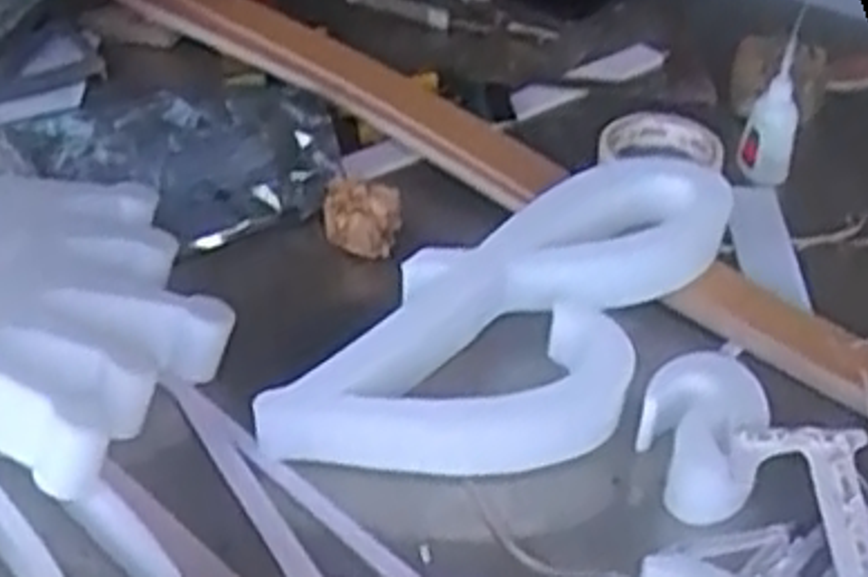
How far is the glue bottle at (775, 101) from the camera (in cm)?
92.0
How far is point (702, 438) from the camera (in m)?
0.66
